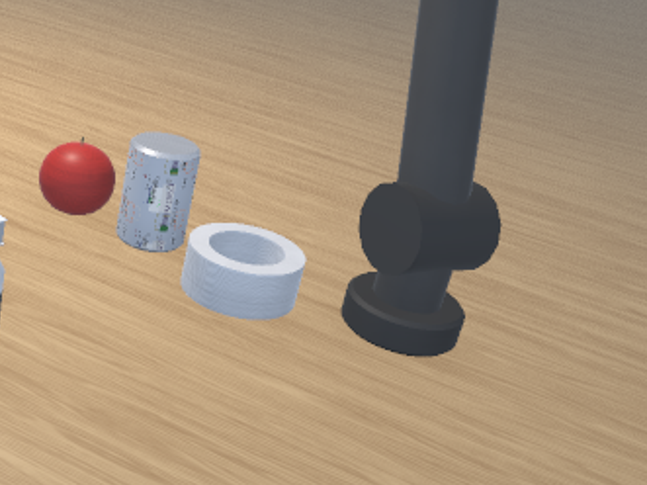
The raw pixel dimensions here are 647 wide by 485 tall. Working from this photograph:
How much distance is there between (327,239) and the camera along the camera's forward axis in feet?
3.790

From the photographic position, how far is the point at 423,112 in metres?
0.900

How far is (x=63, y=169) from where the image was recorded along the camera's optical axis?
39.61 inches

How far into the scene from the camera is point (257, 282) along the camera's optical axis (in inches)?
35.97

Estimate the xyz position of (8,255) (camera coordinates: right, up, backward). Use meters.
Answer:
(-0.307, -0.012, -0.928)

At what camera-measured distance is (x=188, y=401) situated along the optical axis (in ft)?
2.547

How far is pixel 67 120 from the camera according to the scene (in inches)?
52.76

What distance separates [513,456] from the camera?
827 mm

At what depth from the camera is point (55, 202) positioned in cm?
102.0

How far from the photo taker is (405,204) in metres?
0.901
